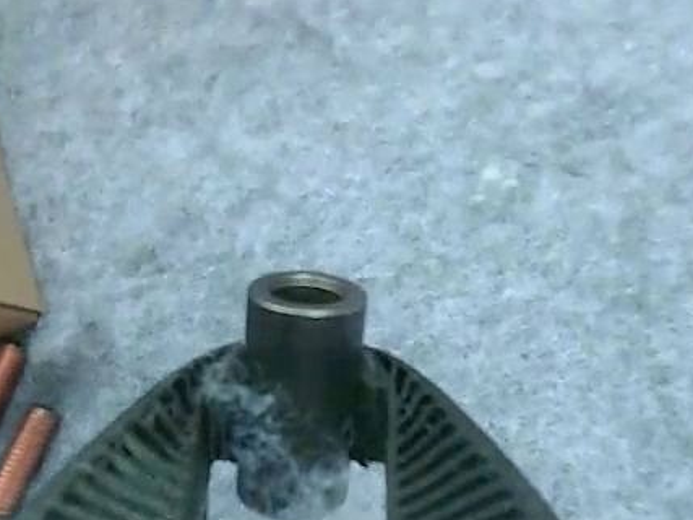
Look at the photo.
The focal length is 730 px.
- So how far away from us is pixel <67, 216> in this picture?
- about 8.4 inches
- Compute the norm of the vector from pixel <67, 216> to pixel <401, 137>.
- about 3.9 inches
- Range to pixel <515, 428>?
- about 6.8 inches
